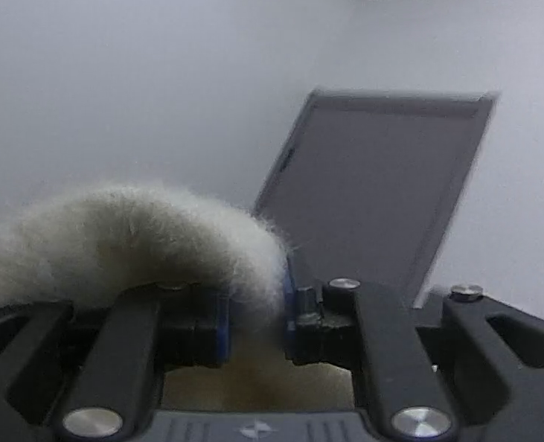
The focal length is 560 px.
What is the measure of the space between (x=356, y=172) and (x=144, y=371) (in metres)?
2.118

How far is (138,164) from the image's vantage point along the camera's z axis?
2141 mm

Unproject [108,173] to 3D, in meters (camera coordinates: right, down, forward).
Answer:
(-0.628, -0.175, 2.072)

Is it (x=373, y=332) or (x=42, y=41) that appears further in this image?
(x=42, y=41)

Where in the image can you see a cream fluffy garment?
[112,234]

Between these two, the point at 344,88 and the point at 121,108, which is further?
the point at 344,88

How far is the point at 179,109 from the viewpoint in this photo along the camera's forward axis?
2189 millimetres

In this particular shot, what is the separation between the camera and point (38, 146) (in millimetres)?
1887

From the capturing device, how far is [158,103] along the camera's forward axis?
213.0 cm

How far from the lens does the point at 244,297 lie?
0.378ft

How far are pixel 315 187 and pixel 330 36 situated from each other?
30.88 inches

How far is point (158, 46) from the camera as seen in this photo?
2076 millimetres

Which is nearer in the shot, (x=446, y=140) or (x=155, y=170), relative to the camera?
(x=446, y=140)

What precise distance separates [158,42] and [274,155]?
2.448 ft

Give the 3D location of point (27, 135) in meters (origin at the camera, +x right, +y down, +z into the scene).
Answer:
(-0.881, -0.285, 1.851)

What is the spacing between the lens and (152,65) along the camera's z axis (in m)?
2.083

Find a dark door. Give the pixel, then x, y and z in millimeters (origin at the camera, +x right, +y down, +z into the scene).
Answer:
[379,182], at (402, -138, 2051)

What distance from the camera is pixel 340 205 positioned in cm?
215.0

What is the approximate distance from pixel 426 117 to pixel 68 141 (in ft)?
4.359
